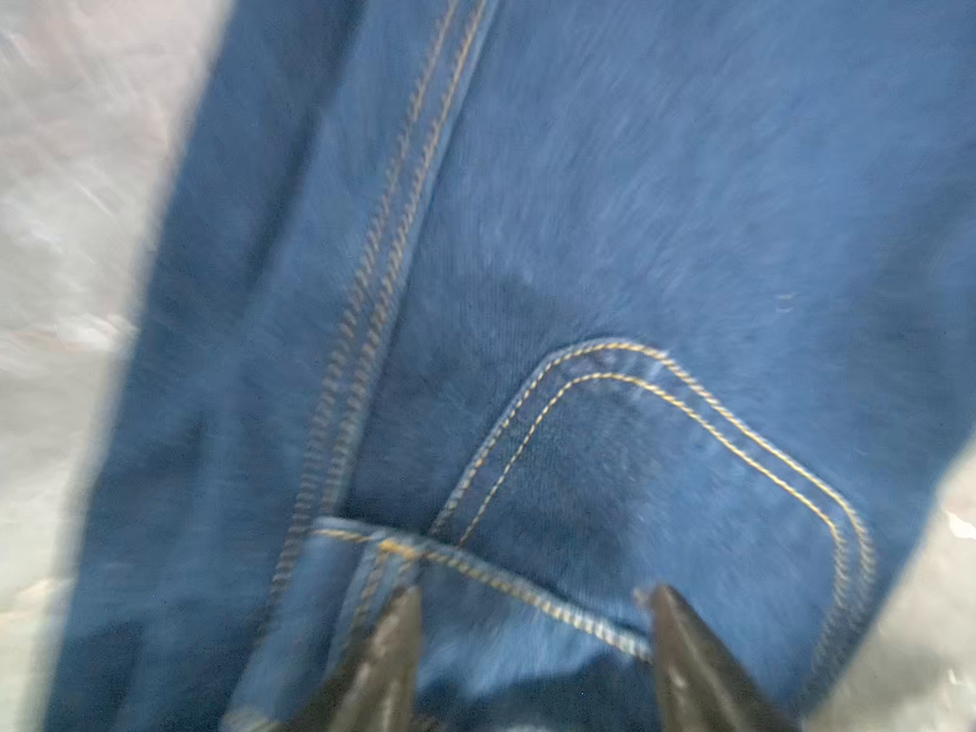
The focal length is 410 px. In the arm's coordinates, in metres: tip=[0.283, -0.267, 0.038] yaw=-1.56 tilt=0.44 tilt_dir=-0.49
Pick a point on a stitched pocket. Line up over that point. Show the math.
Stitched pocket: pixel (592, 433)
Going straight down, the gripper lands at: (509, 530)
Error right in the picture ≈ 0.024 m
Error up in the picture ≈ 0.029 m
Picture right, in the arm's axes = (cos(yaw), sin(yaw)) = (cos(-1.56), sin(-1.56)) = (0.011, -1.000)
Picture up, in the arm's axes = (-sin(yaw), cos(yaw)) = (1.000, 0.011)
Move = error right × picture right + error up × picture up = 0.024 × (0.011, -1.000) + 0.029 × (1.000, 0.011) = (0.029, -0.024) m
Goal = tip + move = (0.283, -0.267) + (0.029, -0.024) = (0.312, -0.291) m
Distance to move = √(0.029² + (-0.024)²) = 0.038 m
Lined up to begin with (within 0.02 m)? 0.038 ≥ 0.02, so no
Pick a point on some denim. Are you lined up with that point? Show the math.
Denim: pixel (604, 288)
Going straight down, the gripper lands at: (509, 530)
Error right in the picture ≈ 0.025 m
Error up in the picture ≈ 0.069 m
Picture right, in the arm's axes = (cos(yaw), sin(yaw)) = (cos(-1.56), sin(-1.56)) = (0.011, -1.000)
Picture up, in the arm's axes = (-sin(yaw), cos(yaw)) = (1.000, 0.011)
Move = error right × picture right + error up × picture up = 0.025 × (0.011, -1.000) + 0.069 × (1.000, 0.011) = (0.069, -0.024) m
Goal = tip + move = (0.283, -0.267) + (0.069, -0.024) = (0.352, -0.291) m
Distance to move = √(0.069² + (-0.024)²) = 0.073 m
Lined up (within 0.02 m)? 0.073 ≥ 0.02, so no
